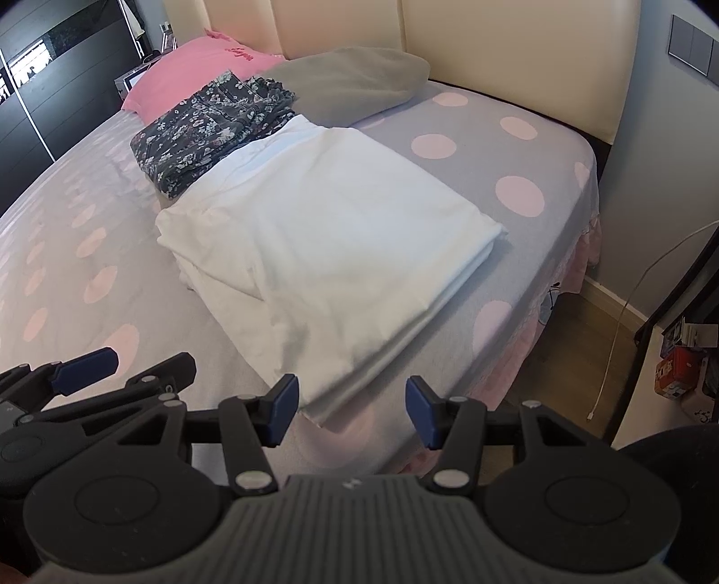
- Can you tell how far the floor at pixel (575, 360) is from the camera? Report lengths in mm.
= 730
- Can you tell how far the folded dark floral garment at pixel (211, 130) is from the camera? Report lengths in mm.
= 428
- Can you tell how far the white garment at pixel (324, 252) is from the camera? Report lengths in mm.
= 295
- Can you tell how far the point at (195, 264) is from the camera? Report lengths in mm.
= 295
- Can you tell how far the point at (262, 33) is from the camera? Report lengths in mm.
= 836
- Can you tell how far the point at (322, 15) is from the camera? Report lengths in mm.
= 655
